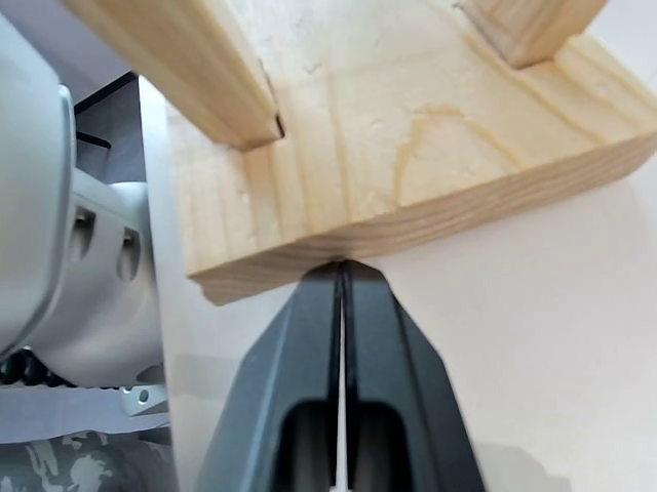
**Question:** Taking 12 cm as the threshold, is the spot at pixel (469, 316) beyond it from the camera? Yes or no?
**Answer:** No

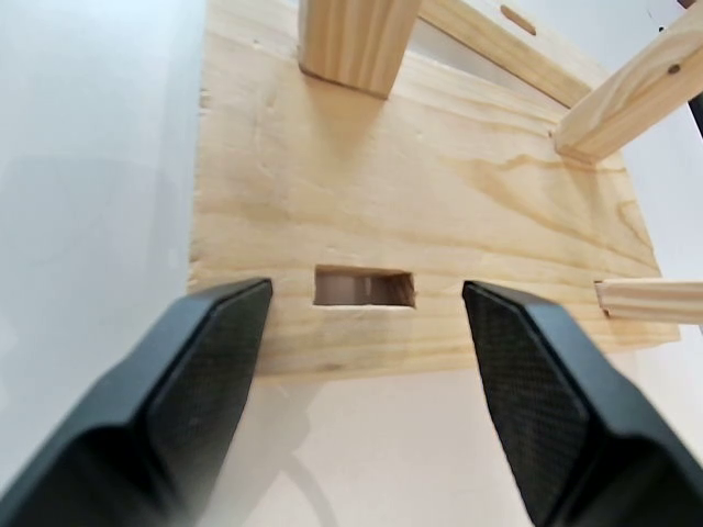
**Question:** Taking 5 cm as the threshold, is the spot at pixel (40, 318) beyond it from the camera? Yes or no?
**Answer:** Yes

